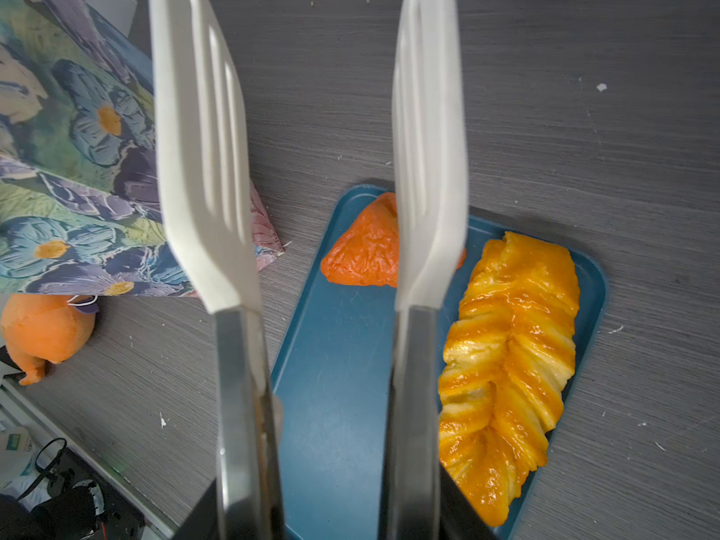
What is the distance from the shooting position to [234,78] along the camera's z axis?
2.73 inches

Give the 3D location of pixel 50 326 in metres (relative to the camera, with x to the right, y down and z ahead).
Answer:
(-0.428, 0.073, 0.379)

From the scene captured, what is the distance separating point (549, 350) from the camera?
257 mm

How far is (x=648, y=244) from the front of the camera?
283 millimetres

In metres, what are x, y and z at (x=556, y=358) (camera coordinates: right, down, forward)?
(0.155, 0.067, 0.255)

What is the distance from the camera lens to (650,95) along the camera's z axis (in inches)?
11.67

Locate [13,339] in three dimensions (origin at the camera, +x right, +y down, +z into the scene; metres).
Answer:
(-0.482, 0.090, 0.377)

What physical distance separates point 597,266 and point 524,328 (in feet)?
0.271

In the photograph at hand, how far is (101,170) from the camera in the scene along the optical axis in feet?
0.561

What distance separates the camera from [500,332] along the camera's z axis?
270 mm

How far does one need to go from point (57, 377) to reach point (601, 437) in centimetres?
74.9

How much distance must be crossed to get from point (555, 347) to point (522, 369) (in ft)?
0.099

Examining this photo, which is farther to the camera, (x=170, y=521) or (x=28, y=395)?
(x=28, y=395)

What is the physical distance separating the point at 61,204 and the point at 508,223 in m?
0.354

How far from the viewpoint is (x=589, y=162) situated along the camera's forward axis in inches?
11.89

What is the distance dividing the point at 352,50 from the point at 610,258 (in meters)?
0.353

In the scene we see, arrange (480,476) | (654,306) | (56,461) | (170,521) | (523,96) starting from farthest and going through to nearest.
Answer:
(56,461), (170,521), (523,96), (654,306), (480,476)

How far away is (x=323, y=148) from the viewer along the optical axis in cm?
37.8

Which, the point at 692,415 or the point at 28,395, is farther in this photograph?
the point at 28,395

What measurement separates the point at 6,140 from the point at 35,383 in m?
0.594

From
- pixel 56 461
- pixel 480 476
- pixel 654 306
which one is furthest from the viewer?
pixel 56 461

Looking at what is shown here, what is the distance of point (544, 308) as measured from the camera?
0.859 feet

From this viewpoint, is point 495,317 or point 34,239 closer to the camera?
point 34,239
